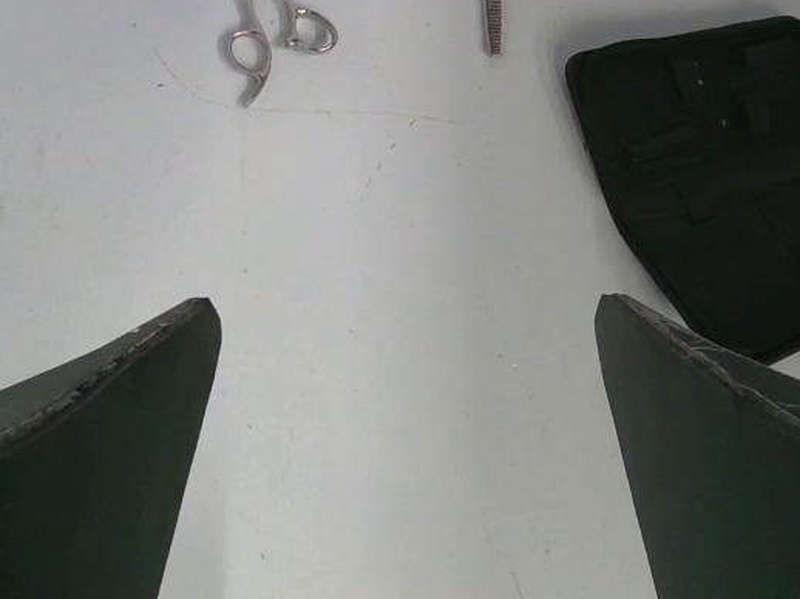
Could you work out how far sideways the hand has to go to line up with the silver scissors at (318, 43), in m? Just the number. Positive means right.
-0.05

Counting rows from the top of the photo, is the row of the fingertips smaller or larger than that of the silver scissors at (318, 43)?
larger

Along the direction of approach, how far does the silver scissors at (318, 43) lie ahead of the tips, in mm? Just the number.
232

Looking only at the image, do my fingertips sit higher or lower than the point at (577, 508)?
higher

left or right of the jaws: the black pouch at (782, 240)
right

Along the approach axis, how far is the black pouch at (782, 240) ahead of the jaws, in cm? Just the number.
18

